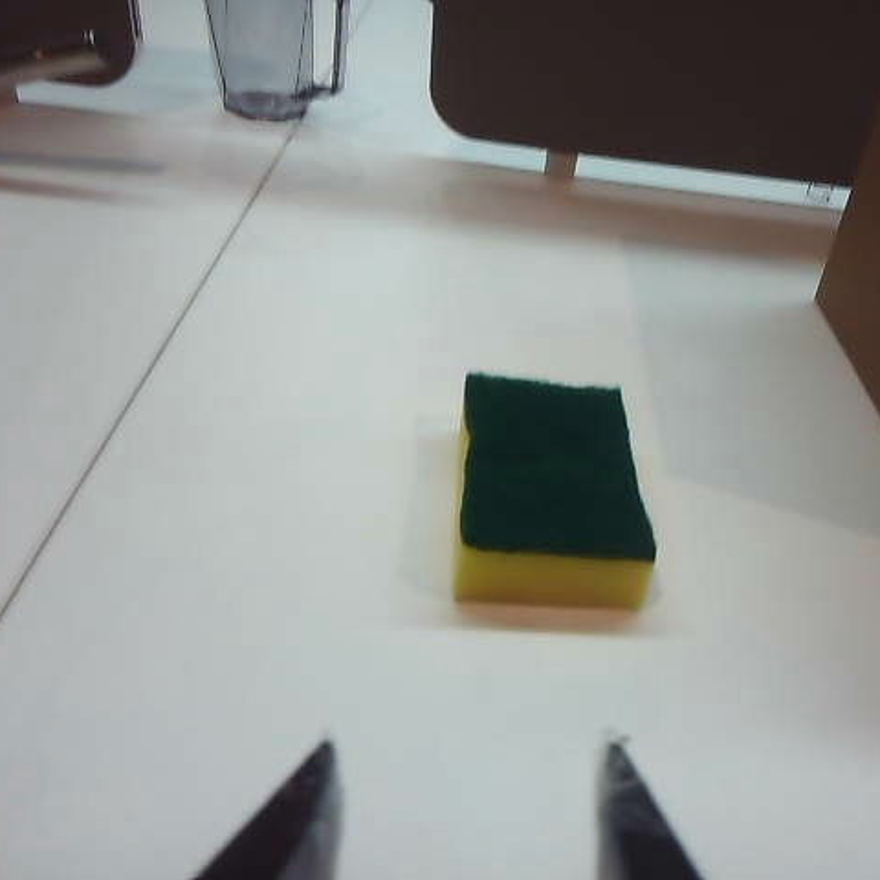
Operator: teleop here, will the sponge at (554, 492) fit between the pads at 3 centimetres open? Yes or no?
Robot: No.
